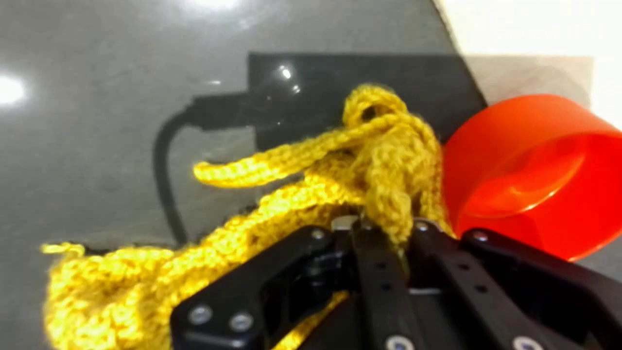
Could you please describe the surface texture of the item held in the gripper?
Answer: It has a chunky, looped texture that looks knitted or crocheted.
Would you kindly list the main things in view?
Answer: Knitted item, cup-like object, black gripper, grey surface
the depth at point (x=387, y=111)? Use centimeters.
Answer: about 15.9 cm
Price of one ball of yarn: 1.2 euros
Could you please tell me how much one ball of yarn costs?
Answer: 1.2 euros
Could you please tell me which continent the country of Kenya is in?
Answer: Kenya is in Africa.
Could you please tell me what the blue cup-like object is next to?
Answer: It's actually red-orange, and it's next to the yellow knitted item.
